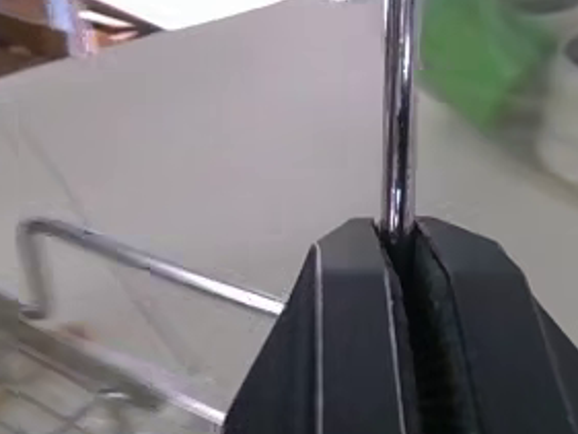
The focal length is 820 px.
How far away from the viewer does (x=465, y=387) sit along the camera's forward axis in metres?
0.066

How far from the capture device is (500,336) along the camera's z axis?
70mm

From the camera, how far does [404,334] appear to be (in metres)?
0.070

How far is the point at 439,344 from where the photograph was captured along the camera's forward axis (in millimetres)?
72

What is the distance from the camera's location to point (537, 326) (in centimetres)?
7.1

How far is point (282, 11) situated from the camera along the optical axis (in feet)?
2.654

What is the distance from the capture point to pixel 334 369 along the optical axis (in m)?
0.067
